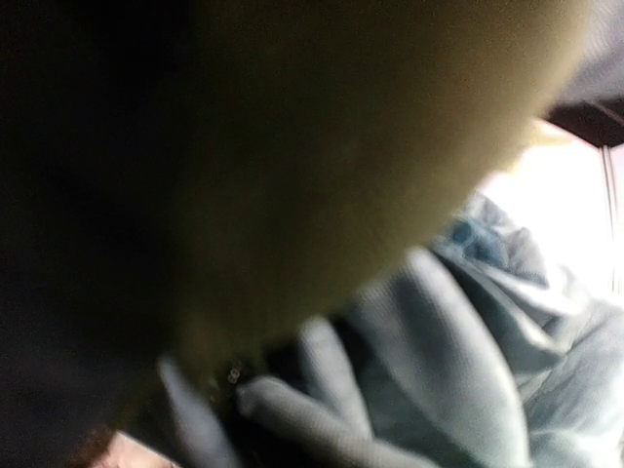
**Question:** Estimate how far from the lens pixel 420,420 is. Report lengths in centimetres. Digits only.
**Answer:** 5.1

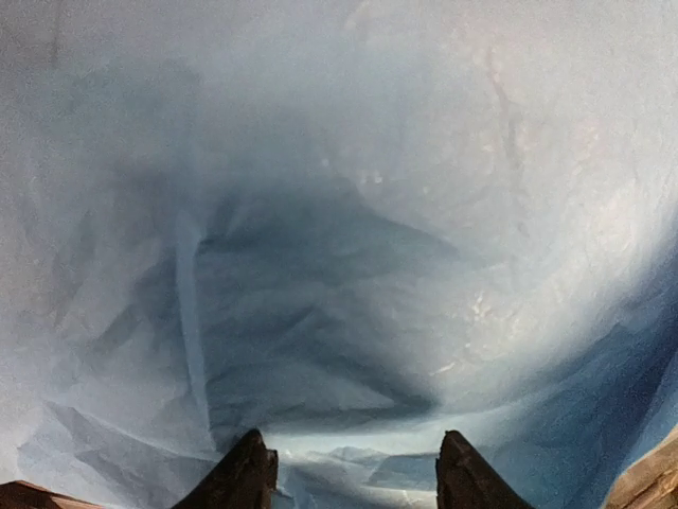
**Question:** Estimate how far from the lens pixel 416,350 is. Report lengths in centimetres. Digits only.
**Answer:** 8.5

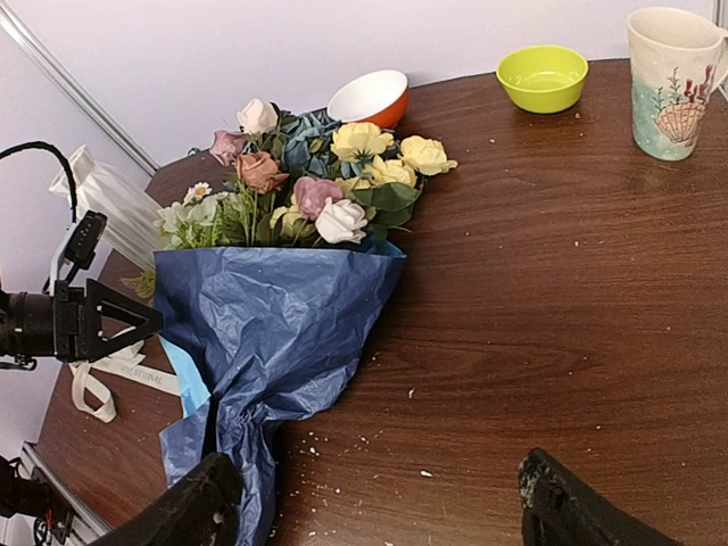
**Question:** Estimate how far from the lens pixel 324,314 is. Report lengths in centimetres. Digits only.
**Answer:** 28.0

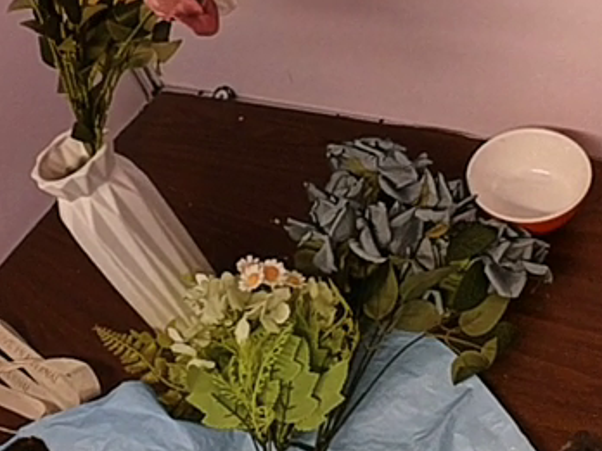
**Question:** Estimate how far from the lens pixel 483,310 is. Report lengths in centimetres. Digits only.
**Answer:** 47.2

